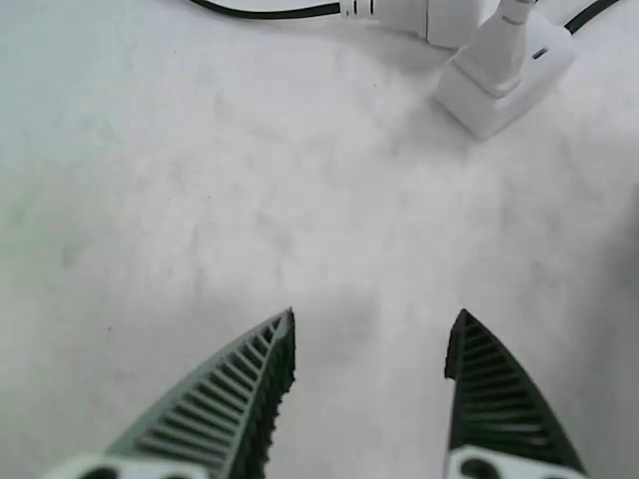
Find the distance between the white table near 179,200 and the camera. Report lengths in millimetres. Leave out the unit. 182
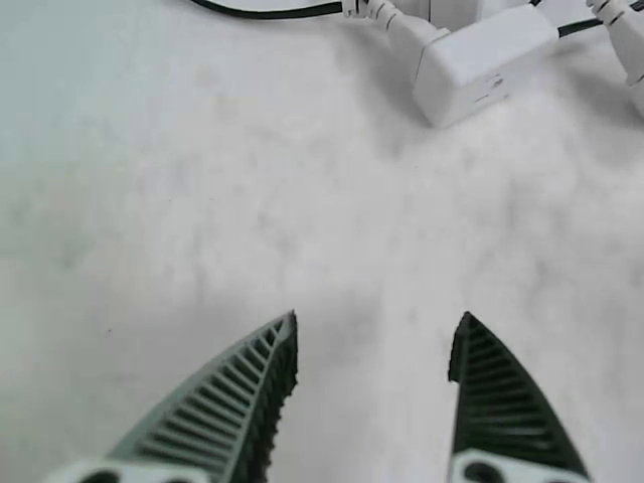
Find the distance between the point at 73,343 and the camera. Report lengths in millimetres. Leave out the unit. 165
